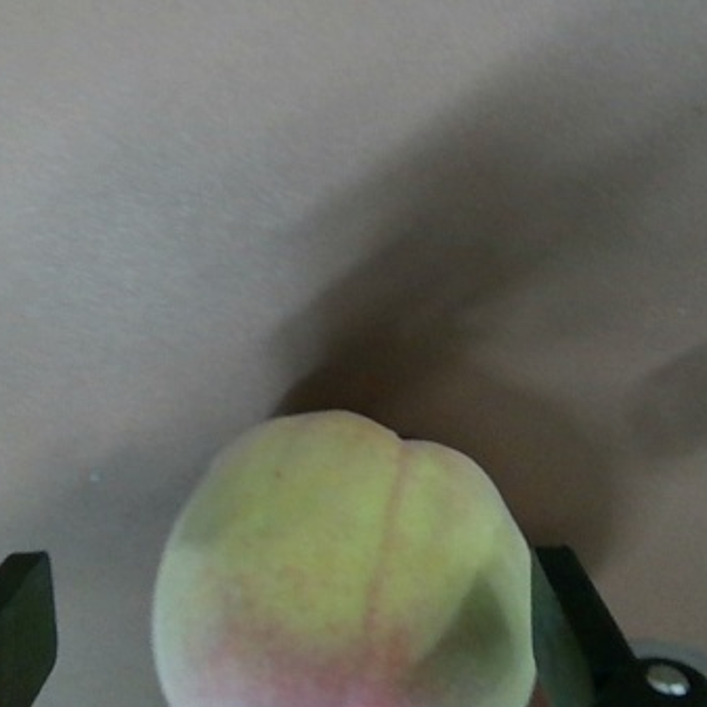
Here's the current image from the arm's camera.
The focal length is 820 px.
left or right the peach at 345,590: right
